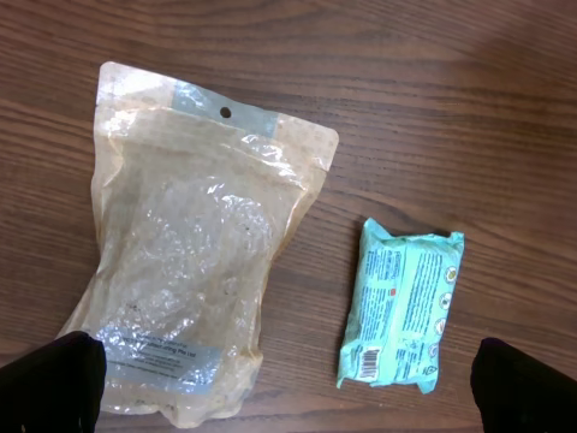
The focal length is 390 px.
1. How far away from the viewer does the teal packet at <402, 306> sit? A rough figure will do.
28 centimeters
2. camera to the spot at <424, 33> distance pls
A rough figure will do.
29 centimeters
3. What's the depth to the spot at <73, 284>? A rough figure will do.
27 centimeters
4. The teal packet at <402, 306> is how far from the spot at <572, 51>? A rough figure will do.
25 centimeters
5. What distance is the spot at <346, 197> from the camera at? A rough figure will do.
29 centimeters
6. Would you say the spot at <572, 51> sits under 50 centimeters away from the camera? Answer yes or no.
Yes
